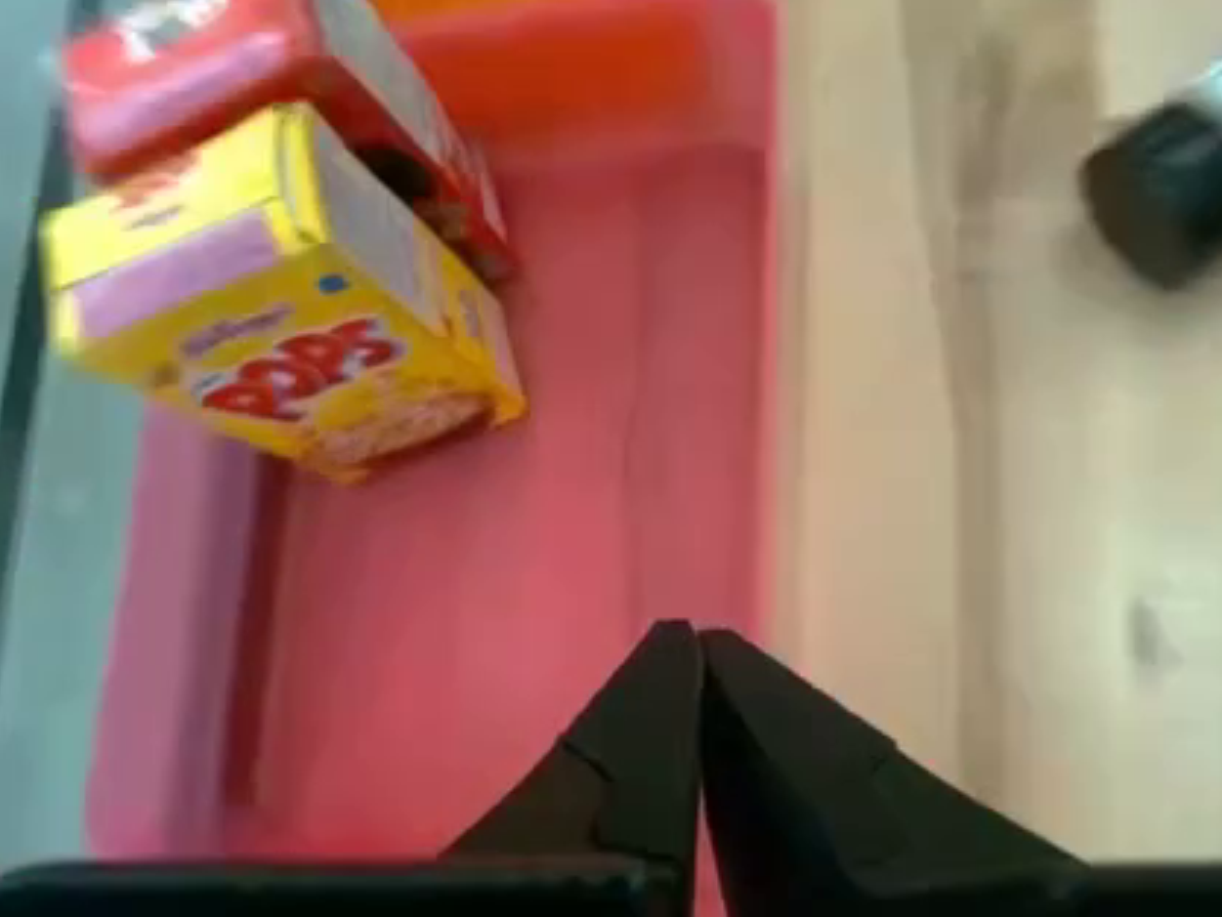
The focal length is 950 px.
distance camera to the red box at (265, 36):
221 mm
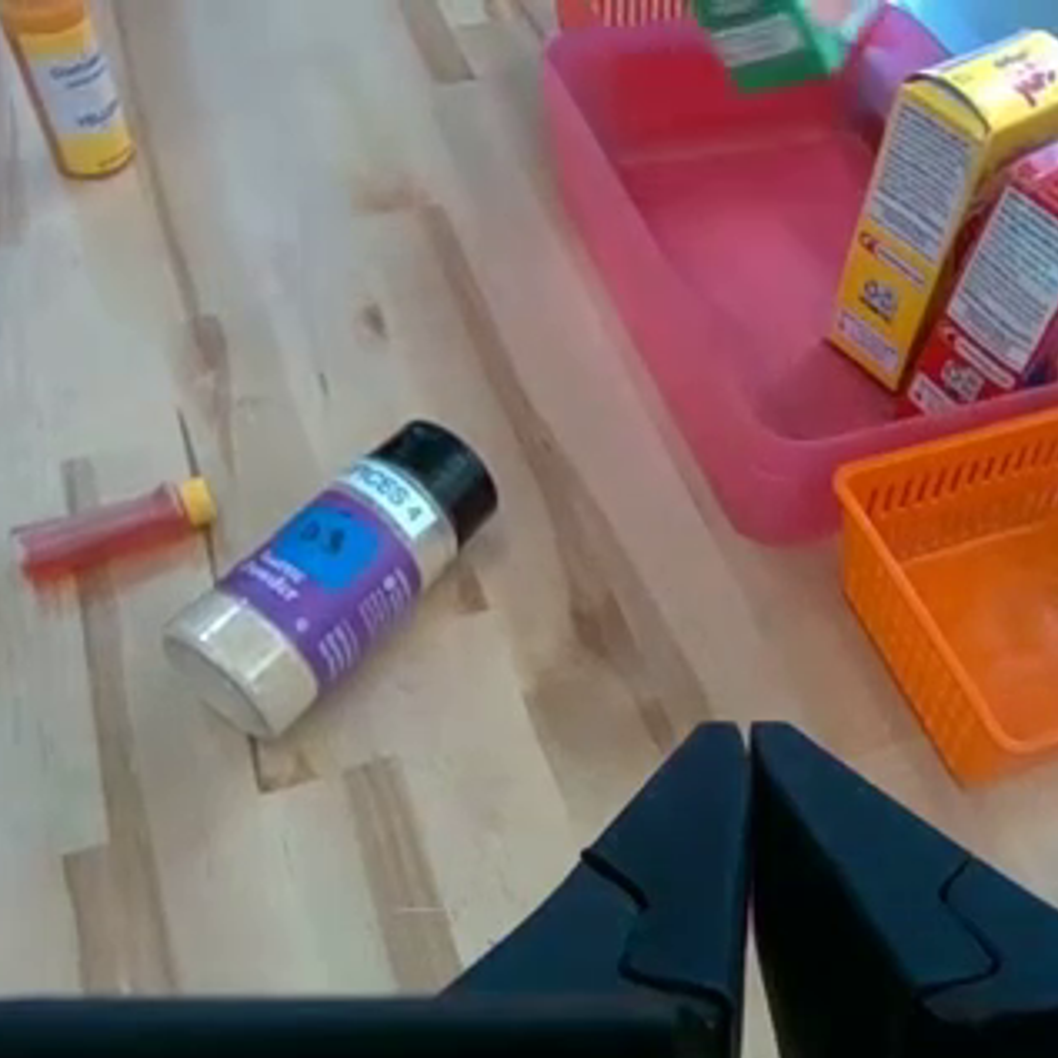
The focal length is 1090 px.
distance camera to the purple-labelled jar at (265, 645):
317 mm
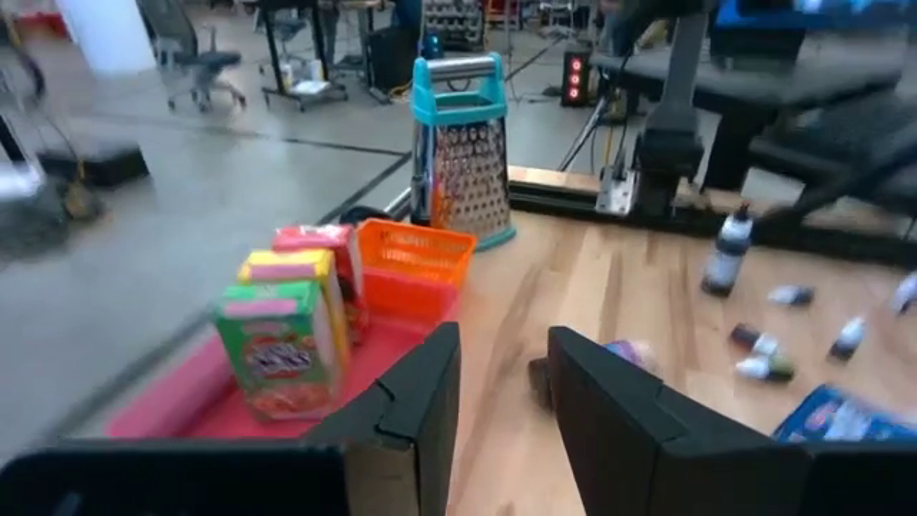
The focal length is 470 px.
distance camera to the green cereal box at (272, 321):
347 mm
